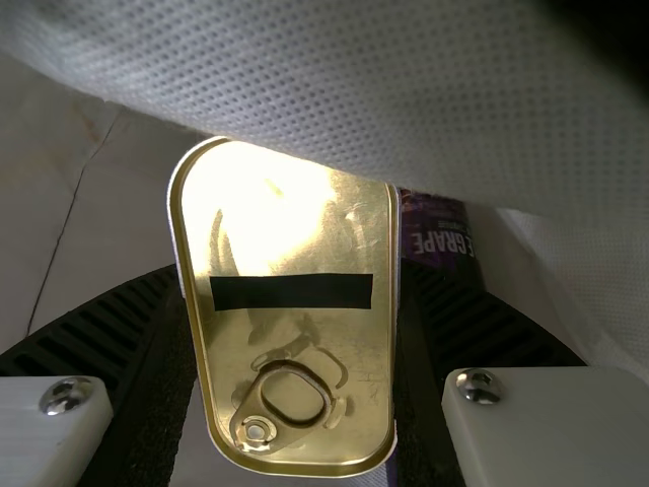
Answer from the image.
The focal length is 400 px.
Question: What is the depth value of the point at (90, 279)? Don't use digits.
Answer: Twenty-four centimetres.

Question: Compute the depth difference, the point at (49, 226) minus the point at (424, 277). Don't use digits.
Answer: Fourteen centimetres.

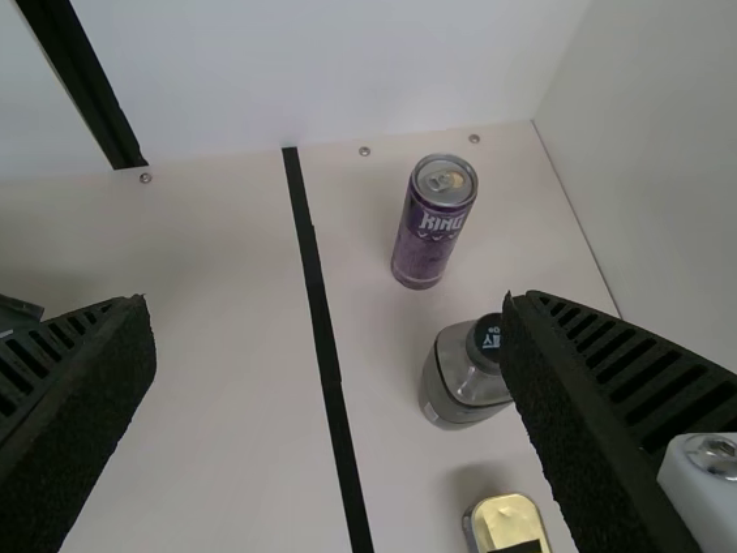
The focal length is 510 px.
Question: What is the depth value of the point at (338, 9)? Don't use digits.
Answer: Forty-seven centimetres.

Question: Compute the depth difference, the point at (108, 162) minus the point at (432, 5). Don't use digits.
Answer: Nine centimetres.

